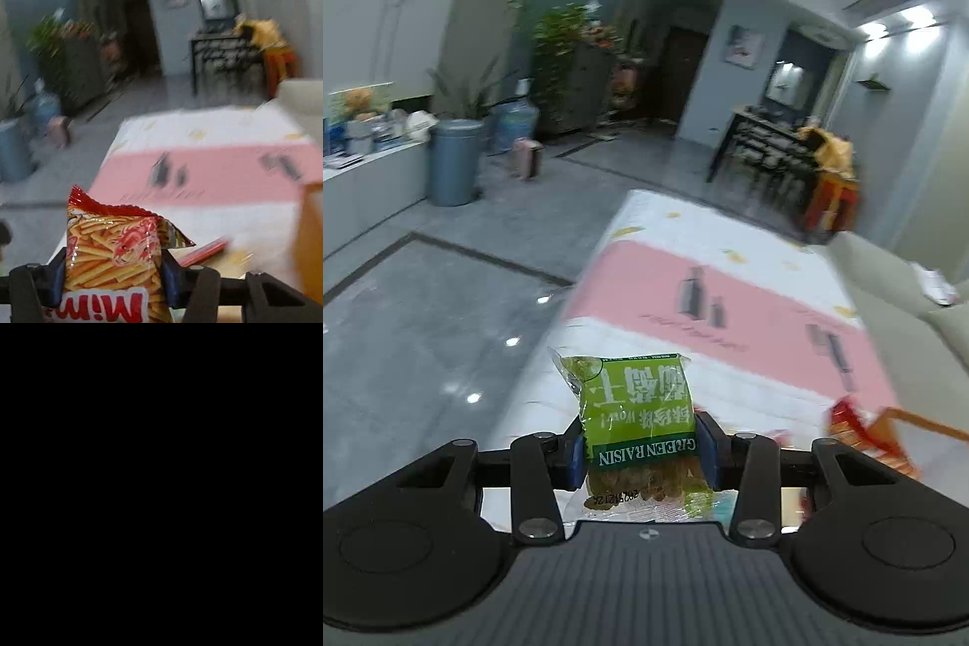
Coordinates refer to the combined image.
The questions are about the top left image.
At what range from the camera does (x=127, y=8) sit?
493.5cm

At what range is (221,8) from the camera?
15.187ft

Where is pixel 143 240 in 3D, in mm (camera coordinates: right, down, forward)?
(-7, 34, 118)

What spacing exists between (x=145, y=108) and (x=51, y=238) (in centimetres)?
217.2

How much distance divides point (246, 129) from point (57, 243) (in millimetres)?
841

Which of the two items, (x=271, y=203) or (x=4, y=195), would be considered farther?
(x=4, y=195)

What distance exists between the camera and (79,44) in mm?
3215

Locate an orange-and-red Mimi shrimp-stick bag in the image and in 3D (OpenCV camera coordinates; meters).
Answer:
(114,257), at (-0.019, 0.040, 0.109)

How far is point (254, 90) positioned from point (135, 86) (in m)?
2.015

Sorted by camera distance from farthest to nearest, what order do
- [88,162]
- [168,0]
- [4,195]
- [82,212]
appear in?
[168,0] → [88,162] → [4,195] → [82,212]

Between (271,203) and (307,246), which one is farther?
(271,203)

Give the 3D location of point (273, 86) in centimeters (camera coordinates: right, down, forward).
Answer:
(120.9, -80.6, 272.1)

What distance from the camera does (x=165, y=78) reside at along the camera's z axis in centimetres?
480.9

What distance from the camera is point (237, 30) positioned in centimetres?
292.6

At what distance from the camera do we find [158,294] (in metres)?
0.101

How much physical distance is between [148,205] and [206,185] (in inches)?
5.07

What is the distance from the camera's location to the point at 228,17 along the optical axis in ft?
15.375

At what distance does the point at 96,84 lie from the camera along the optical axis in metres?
3.754
